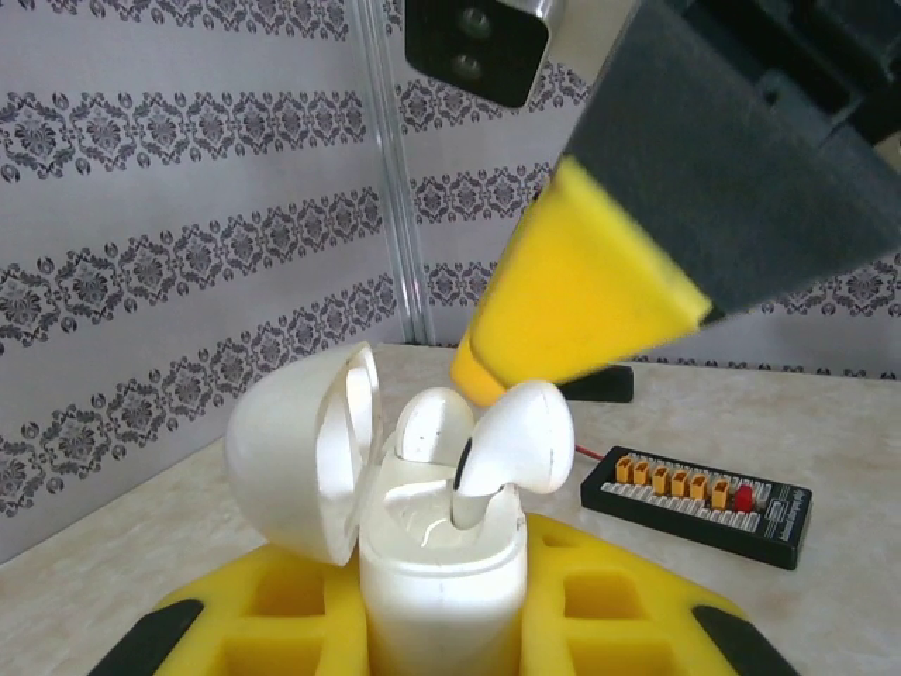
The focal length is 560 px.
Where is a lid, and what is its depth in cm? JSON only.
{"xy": [304, 428], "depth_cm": 6.4}
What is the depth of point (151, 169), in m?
0.559
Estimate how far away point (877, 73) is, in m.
0.090
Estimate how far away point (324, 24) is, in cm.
74.1
